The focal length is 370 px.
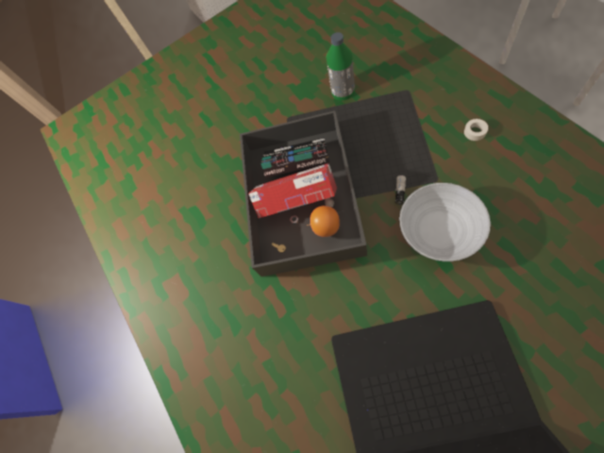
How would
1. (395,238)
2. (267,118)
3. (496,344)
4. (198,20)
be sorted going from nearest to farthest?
(496,344) < (395,238) < (267,118) < (198,20)

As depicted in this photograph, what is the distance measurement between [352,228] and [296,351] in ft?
1.03

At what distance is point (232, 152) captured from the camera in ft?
3.50

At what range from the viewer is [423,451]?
680mm

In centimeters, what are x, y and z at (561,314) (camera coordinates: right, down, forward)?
(52.4, 17.8, 74.9)

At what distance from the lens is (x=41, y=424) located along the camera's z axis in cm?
150.3

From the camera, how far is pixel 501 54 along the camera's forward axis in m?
1.79

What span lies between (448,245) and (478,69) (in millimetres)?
532

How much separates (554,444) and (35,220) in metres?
2.27

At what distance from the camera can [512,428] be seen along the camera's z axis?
26.62 inches

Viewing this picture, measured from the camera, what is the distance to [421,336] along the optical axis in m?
0.77

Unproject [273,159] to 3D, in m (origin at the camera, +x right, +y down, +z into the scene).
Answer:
(-0.072, -0.166, 0.923)

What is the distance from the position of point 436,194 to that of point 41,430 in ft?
5.74

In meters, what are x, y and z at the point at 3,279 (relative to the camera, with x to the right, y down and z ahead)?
(-1.469, 0.262, 1.821)

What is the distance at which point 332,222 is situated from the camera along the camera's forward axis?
0.85 metres

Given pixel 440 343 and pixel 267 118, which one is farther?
pixel 267 118

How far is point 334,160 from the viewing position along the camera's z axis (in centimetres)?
98.8

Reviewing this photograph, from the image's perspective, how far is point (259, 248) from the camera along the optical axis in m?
0.91

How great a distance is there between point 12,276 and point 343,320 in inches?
71.26

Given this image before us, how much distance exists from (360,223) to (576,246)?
462mm

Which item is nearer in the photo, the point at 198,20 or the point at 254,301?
the point at 254,301

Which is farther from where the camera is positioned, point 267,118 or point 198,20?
point 198,20

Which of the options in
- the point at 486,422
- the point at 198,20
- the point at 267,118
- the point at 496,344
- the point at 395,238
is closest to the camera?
the point at 486,422
